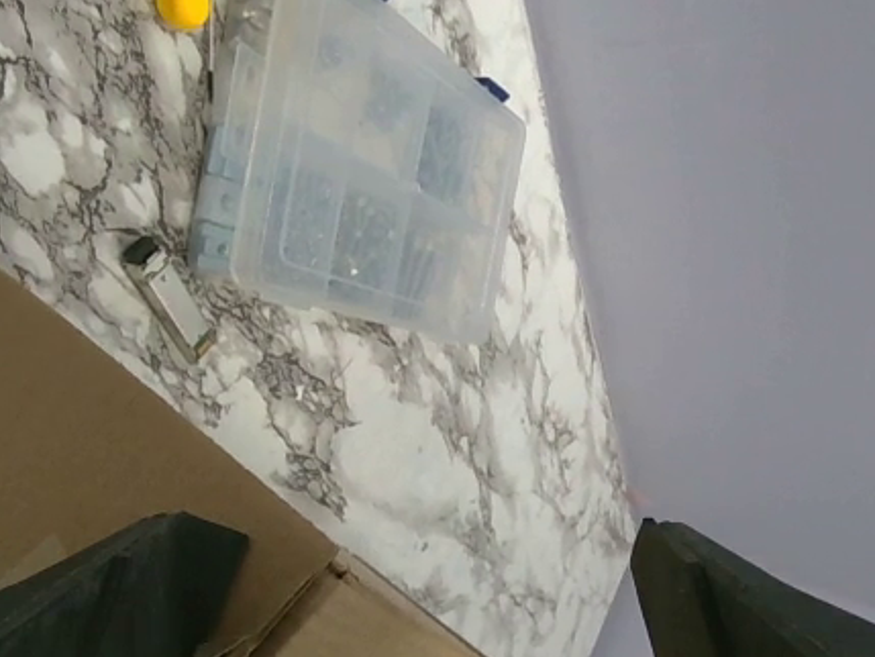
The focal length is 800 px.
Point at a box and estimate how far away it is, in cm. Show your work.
Position in the image: (362, 174)
Opposite edges: (335, 309), (387, 7)
Apparent span = sqrt((387 - 335)^2 + (309 - 7)^2) = 306 px
Actual span: about 13.3 cm
Depth = focal length * actual span / apparent span = 800 * 13.3 / 306 = 34.8 cm
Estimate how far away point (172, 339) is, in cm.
33.6
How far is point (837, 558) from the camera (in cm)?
87.5
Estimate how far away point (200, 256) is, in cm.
33.0
